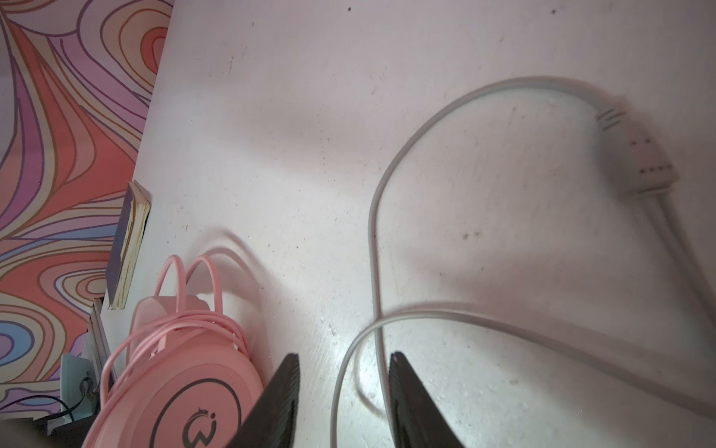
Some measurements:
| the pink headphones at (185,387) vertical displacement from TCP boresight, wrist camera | Down 7 cm. |
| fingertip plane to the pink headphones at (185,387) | 4 cm. |
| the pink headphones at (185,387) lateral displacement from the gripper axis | Left 10 cm. |
